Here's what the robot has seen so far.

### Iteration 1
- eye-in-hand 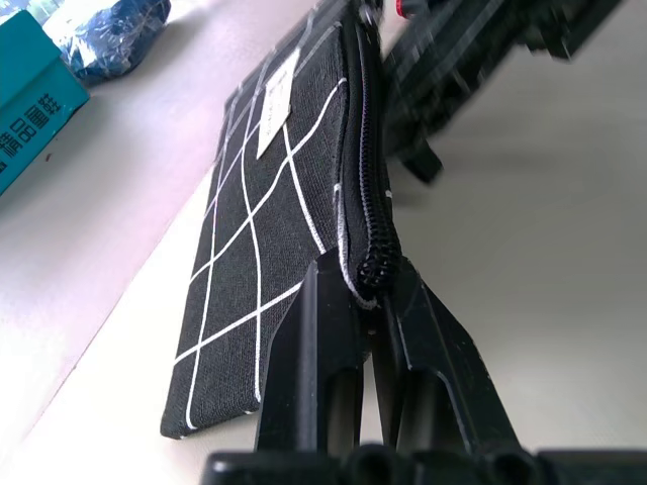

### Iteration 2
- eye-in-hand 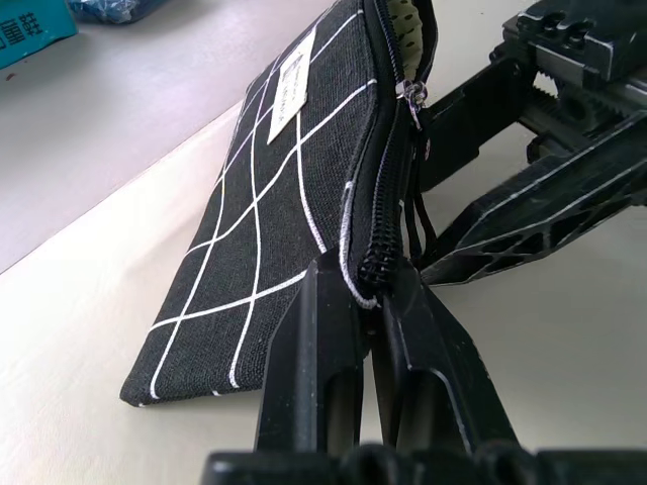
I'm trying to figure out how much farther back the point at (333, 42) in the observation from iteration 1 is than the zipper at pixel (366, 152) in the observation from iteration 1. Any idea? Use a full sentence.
Along the depth axis, the point at (333, 42) in the observation from iteration 1 lies beyond the zipper at pixel (366, 152) in the observation from iteration 1 by 1.9 inches.
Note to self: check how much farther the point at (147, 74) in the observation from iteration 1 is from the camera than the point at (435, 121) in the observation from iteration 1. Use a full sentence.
Relative to the camera, the point at (147, 74) in the observation from iteration 1 is deeper than the point at (435, 121) in the observation from iteration 1 by 9.7 inches.
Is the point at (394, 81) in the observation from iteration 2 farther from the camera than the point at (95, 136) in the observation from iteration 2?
nope
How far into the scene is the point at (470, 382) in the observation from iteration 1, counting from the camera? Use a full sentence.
The point at (470, 382) in the observation from iteration 1 sits 2.4 inches from the camera.
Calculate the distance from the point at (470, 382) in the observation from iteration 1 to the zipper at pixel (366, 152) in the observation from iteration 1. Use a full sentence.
A string stretched from the point at (470, 382) in the observation from iteration 1 to the zipper at pixel (366, 152) in the observation from iteration 1 would measure 2.2 inches.
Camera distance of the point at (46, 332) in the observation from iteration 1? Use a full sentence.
The estimated depth of the point at (46, 332) in the observation from iteration 1 from the camera is 7.9 inches.
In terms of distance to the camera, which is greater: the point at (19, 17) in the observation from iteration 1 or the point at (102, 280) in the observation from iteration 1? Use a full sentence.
Between the point at (19, 17) in the observation from iteration 1 and the point at (102, 280) in the observation from iteration 1, the greater distance from the camera belongs to the point at (19, 17) in the observation from iteration 1.
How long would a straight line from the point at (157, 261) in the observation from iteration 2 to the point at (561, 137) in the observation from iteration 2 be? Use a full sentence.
The 3D distance between the point at (157, 261) in the observation from iteration 2 and the point at (561, 137) in the observation from iteration 2 comes to 6.6 inches.
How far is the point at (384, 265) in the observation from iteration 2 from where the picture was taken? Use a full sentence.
Along the camera's viewing axis, the point at (384, 265) in the observation from iteration 2 is 3.1 inches out.
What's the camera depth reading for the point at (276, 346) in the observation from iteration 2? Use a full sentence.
The point at (276, 346) in the observation from iteration 2 lies at roughly 2.7 inches from the camera.
